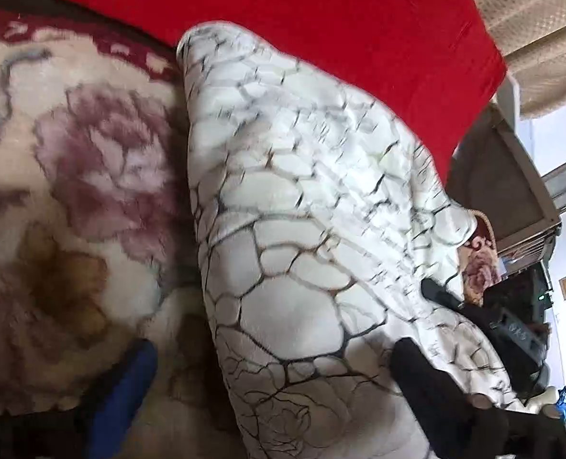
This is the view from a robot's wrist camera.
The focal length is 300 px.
- What's the depth to the spot at pixel [104, 185]? Report lengths in mm.
- around 131mm
- Compute the depth of the spot at pixel [183, 112] in camera coordinates. Report lengths in mm.
- around 201mm
- is the spot at pixel [427, 101] closer than 300mm to the camera
- no
- Does the spot at pixel [128, 213] fall at a range of less than 250mm from the camera?
- yes
- The spot at pixel [517, 181] — depth? Report lengths in mm.
- around 740mm
- Guess how far the spot at pixel [49, 381] is from the lens. Report lengths in mm.
- around 73mm
- What's the depth of the spot at pixel [83, 44] in this frame? Report lengths in mm.
- around 148mm
- Please give distance of the spot at pixel [83, 44] from the spot at pixel [49, 381]. Report lengths in mm.
- around 220mm
